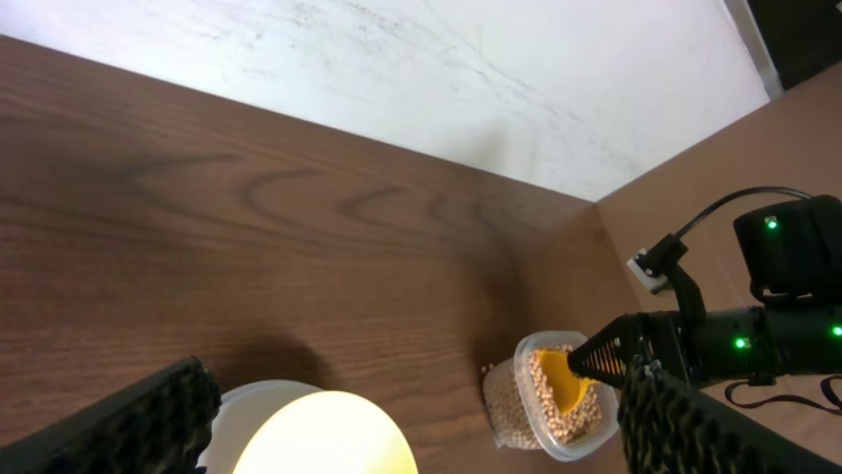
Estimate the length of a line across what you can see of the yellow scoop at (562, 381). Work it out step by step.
Physical size ~ 5.9 cm
Edge pixels: (539, 362), (582, 399)
Size in the image = sqrt((582 - 539)**2 + (399 - 362)**2) = 57 px
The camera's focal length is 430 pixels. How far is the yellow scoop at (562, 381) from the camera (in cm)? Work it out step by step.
Distance from the camera = focal length * physical size / size in the image = 430 * 5.9 / 57 = 44.5 cm
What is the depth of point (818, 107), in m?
0.699
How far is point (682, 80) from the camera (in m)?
0.610
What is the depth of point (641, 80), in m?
0.577
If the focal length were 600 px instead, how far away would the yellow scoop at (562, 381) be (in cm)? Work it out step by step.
Distance from the camera = focal length * physical size / size in the image = 600 * 5.9 / 57 = 62.1 cm
